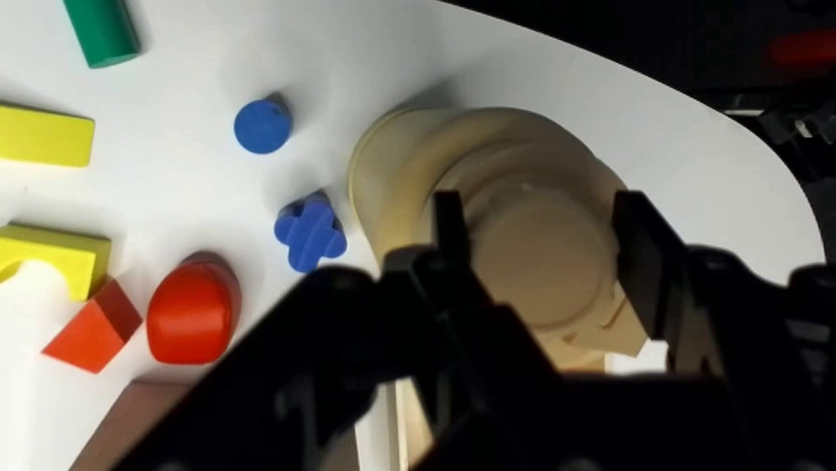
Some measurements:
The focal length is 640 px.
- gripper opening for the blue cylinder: 0.031 m
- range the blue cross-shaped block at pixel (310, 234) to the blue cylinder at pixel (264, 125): 0.071 m
